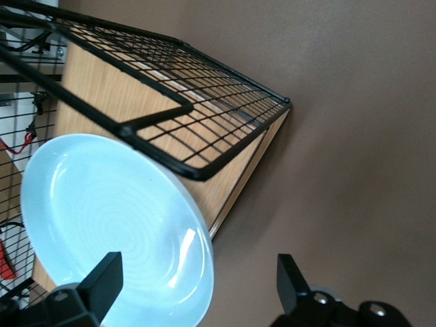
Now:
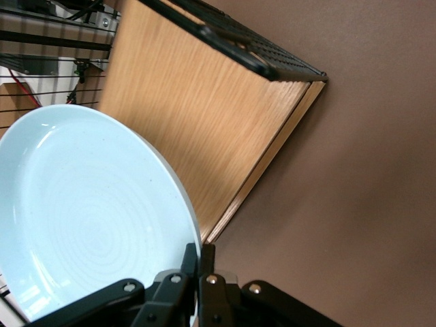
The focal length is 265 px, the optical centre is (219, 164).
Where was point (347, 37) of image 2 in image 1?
[306, 62]
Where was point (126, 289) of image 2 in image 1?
on the gripper
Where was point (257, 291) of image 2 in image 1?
on the gripper
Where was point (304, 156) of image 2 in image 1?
[276, 179]
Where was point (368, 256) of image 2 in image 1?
[346, 273]
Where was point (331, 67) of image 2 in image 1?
[294, 91]
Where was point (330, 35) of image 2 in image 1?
[290, 60]
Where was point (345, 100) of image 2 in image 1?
[310, 123]
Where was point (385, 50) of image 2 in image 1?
[344, 74]
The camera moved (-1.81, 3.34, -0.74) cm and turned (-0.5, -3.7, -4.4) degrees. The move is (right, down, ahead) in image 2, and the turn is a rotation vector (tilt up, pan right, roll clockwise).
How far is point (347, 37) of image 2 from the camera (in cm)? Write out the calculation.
In image 1: (306, 62)
Lens distortion: small
Without the rotation = (306, 62) rotated by (0.5, 3.7, 4.4) degrees = (334, 65)
Disparity in y = 65 - 37 = 28 px
Pixels from centre = 65 - 164 = -99 px
Depth = (focal length * move down - pixels from centre * move ahead) / disparity = (265 * 3.34 - (-99) * (-0.74)) / 28 = (885.1 - 73.26) / 28 = 811.84 / 28 = 29.0 cm
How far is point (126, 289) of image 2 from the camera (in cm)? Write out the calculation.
In image 1: it moves with the camera, so can't triangulate
Depth ≈ 10.8 cm
